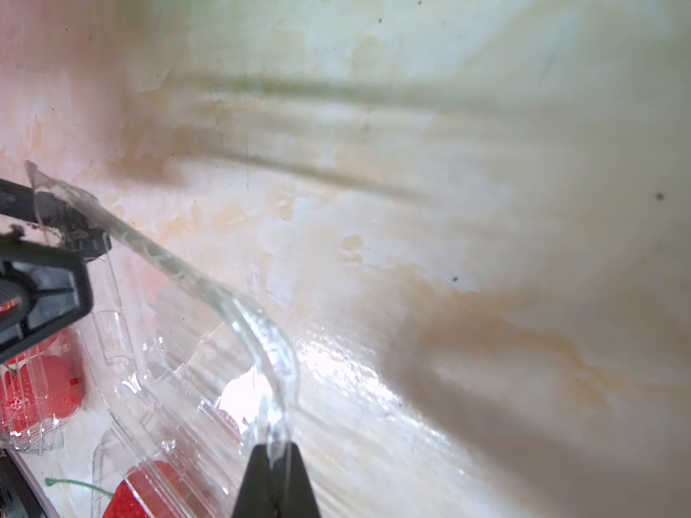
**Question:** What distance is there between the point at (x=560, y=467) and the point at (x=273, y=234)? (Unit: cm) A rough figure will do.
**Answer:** Around 10 centimeters.

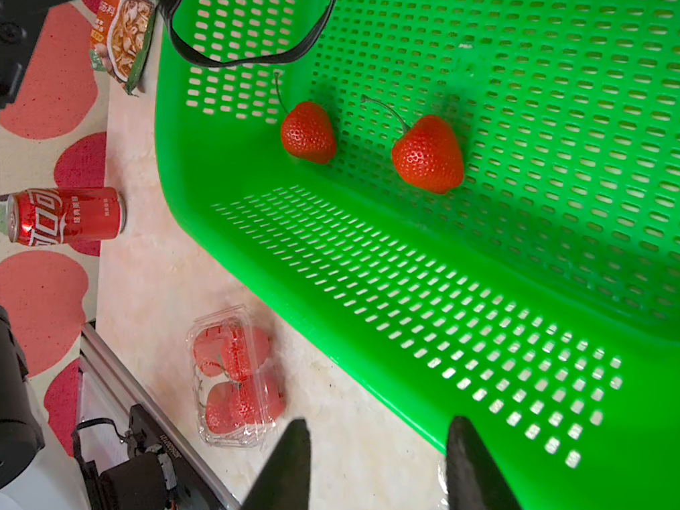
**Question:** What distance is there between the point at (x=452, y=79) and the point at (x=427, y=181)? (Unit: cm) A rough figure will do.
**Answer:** Around 6 centimeters.

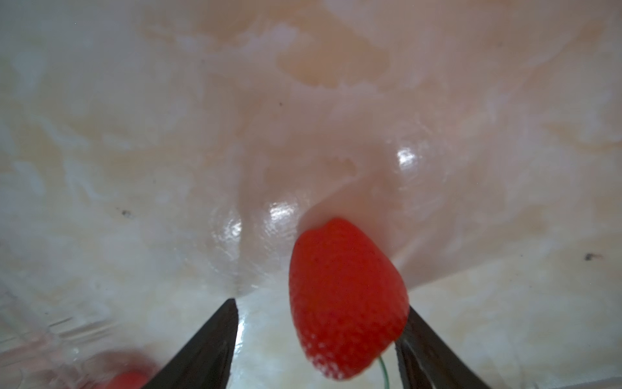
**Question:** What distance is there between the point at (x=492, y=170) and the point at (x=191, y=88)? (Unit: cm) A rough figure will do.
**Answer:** Around 10 centimeters.

